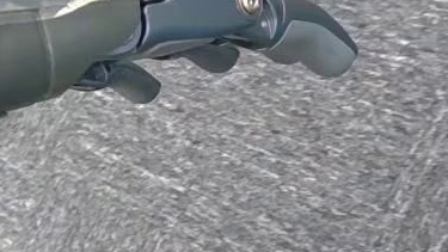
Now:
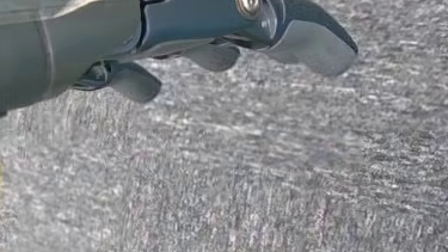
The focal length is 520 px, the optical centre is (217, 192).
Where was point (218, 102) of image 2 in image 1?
[150, 148]
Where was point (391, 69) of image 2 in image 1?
[314, 168]
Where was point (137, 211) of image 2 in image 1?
[44, 231]
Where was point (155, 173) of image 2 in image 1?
[72, 199]
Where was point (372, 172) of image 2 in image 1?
out of view
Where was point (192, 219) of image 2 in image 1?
out of view
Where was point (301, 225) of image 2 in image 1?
out of view
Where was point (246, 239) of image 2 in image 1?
out of view
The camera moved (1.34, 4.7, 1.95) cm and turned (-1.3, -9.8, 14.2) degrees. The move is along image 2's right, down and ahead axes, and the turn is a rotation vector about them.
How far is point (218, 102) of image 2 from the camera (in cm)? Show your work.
Same point in image 1: (150, 148)
Lens distortion: small
Corrected for the turn = (150, 148) rotated by (1.3, 9.8, -14.2) degrees = (228, 143)
Disparity in y = 143 - 102 = 41 px
Pixels from centre = 143 - 192 = -49 px
Depth = (focal length · move down - pixels from centre · move ahead) / disparity = (520 · 4.7 - (-49) · 1.95) / 41 = (2444 - (-95.55)) / 41 = 2539.55 / 41 = 61.9 cm
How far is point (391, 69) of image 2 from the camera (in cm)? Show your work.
Same point in image 1: (314, 168)
Lens distortion: small
Corrected for the turn = (314, 168) rotated by (1.3, 9.8, -14.2) degrees = (398, 119)
Disparity in y = 119 - 69 = 50 px
Pixels from centre = 119 - 192 = -73 px
Depth = (focal length · move down - pixels from centre · move ahead) / disparity = (520 · 4.7 - (-73) · 1.95) / 50 = (2444 - (-142.35)) / 50 = 2586.35 / 50 = 51.7 cm
